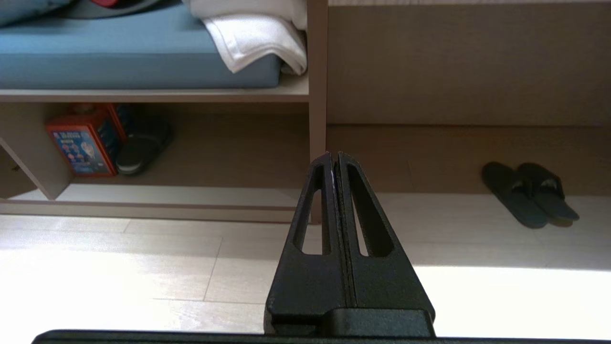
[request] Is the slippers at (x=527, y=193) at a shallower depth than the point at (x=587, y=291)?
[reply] No
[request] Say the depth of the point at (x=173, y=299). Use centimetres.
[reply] 77.6
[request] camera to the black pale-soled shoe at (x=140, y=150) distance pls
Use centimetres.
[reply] 99.4
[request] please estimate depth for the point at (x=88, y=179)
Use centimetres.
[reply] 98.3
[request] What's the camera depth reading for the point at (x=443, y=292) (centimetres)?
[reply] 76.9
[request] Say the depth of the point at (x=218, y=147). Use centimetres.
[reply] 108.4
